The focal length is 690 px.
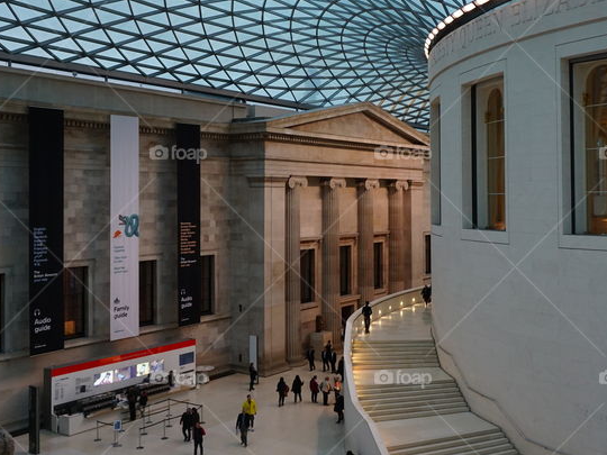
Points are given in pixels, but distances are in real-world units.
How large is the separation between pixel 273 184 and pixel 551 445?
20.1 meters

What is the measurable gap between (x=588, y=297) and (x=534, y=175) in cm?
388

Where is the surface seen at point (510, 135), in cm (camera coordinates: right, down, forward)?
(641, -284, 2052)

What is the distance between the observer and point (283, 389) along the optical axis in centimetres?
2889

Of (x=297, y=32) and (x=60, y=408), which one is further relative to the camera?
(x=297, y=32)

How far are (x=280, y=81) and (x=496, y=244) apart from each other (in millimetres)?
35838

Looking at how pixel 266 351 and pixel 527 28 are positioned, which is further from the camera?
pixel 266 351

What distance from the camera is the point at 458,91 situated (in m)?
24.0

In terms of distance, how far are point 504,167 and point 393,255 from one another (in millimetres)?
23298

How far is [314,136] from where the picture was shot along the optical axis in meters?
37.3

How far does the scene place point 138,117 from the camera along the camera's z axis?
101 feet

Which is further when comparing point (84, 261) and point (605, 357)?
point (84, 261)

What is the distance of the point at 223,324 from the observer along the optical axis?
3524cm

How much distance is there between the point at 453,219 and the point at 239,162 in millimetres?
14446

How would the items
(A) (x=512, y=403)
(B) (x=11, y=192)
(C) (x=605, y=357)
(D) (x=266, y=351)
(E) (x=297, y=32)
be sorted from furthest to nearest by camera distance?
(E) (x=297, y=32) → (D) (x=266, y=351) → (B) (x=11, y=192) → (A) (x=512, y=403) → (C) (x=605, y=357)

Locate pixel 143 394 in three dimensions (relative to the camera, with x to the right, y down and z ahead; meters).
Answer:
(-6.03, 6.36, 27.70)

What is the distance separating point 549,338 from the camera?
19359 millimetres

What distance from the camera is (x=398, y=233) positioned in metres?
45.0

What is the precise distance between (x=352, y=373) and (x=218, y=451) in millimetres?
5082

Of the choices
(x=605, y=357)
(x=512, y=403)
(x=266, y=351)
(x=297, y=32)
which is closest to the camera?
(x=605, y=357)

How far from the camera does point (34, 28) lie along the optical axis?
39166mm

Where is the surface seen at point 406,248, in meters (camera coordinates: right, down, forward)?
(6.91, 1.42, 45.64)

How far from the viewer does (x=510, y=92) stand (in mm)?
20437
